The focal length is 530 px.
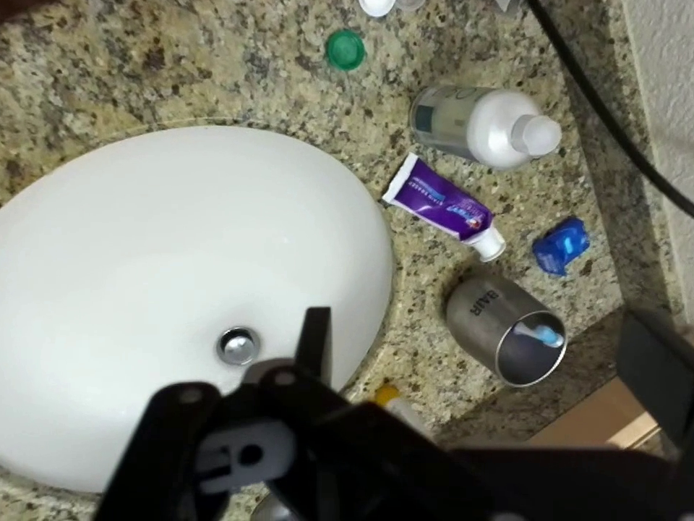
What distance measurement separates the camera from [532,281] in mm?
584

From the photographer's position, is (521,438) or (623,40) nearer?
(623,40)

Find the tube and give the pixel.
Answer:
(405, 413)

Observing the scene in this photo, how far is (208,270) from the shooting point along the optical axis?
48.0 centimetres

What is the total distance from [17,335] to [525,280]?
1.590ft

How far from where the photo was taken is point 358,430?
9.0 cm

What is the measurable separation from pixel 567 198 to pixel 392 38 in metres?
0.259

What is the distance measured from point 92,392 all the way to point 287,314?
0.183m

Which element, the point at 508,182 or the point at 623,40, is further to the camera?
the point at 508,182

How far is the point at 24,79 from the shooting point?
0.385 m

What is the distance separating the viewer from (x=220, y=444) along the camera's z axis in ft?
0.362

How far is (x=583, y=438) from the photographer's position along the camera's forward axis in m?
0.517

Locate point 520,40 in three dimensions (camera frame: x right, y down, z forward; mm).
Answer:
(161, -204, 484)

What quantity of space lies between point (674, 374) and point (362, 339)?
43.8cm

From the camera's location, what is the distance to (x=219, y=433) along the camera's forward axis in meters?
0.108

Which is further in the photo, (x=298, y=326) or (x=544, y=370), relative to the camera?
(x=298, y=326)

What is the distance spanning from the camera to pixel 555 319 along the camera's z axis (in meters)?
0.471

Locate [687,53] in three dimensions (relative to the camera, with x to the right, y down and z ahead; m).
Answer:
(0.282, -0.172, 0.424)
